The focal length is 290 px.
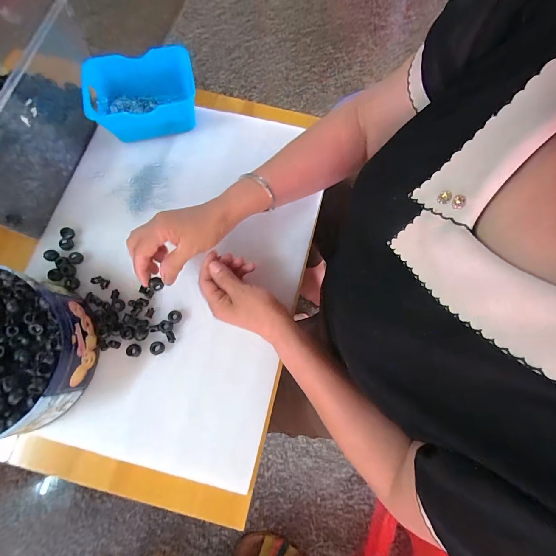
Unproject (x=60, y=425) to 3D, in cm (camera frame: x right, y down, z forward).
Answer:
(-26.4, 17.8, 35.5)

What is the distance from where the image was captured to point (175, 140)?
1.539 feet

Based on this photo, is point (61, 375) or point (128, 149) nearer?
point (61, 375)

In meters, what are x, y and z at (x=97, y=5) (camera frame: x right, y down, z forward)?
(-0.811, -1.228, 1.321)

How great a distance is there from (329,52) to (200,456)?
140.8 cm

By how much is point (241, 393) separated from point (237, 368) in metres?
0.032

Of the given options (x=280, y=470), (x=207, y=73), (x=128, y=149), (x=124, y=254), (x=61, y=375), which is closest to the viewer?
(x=61, y=375)

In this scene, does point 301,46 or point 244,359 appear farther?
point 301,46

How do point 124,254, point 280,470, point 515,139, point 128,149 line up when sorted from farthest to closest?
point 280,470 > point 128,149 > point 124,254 > point 515,139

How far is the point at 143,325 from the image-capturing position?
15.21 inches

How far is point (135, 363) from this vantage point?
37.5cm

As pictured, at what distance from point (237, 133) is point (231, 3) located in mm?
1126

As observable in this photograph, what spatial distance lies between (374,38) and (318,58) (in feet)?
0.858

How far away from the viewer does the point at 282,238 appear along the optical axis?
1.413 feet

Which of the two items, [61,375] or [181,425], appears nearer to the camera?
[61,375]

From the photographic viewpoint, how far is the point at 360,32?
1.211 metres

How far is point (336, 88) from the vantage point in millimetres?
1135

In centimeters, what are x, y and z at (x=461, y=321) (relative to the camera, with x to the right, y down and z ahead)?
(11.5, 2.7, 18.4)

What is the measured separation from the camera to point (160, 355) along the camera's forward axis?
380 millimetres

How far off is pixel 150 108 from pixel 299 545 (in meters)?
1.043

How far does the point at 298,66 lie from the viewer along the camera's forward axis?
3.758 ft

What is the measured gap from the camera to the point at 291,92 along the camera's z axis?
3.665ft

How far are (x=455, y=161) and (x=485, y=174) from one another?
0.029 metres
